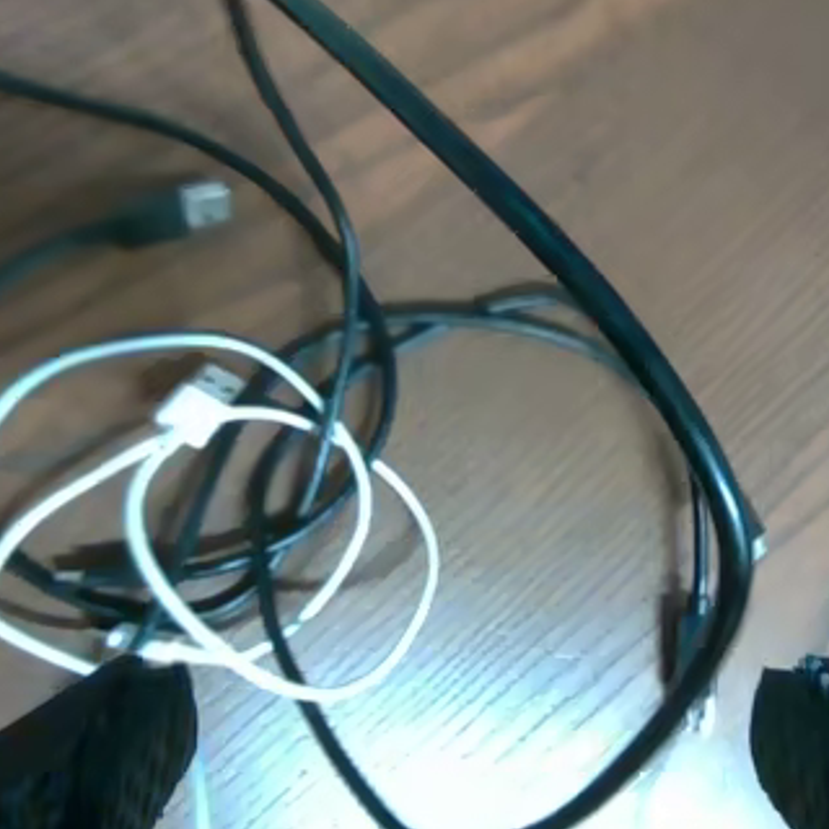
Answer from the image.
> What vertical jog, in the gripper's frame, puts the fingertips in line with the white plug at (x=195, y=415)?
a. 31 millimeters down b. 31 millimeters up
a.
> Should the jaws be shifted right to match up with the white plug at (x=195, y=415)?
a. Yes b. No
b.
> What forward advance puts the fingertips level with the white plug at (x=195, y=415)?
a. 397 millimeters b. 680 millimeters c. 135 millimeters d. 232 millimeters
c.
